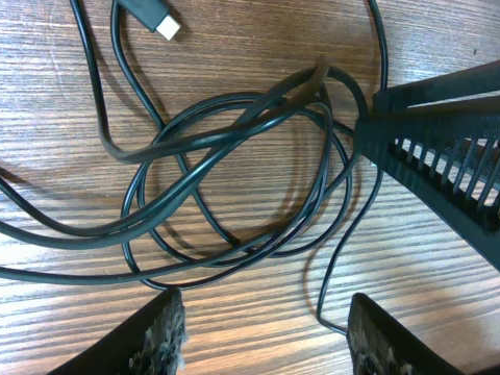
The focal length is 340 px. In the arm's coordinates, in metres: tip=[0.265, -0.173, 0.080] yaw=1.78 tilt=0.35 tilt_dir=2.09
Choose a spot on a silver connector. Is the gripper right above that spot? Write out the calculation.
Silver connector: pixel (169, 26)
Going straight down, the gripper lands at: (210, 193)
Offset right in the picture ≈ -0.015 m
Offset up in the picture ≈ 0.079 m
Picture right, in the arm's axes = (cos(yaw), sin(yaw)) = (cos(1.78), sin(1.78)) = (-0.208, 0.978)
Picture up, in the arm's axes = (-sin(yaw), cos(yaw)) = (-0.978, -0.208)
Move = offset right × picture right + offset up × picture up = -0.015 × (-0.208, 0.978) + 0.079 × (-0.978, -0.208) = (-0.074, -0.031) m
Target = tip + move = (0.265, -0.173) + (-0.074, -0.031) = (0.191, -0.204) m
Length of the move = √((-0.074)² + (-0.031)²) = 0.080 m
Lined up (within 0.02 m)? 0.080 ≥ 0.02, so no
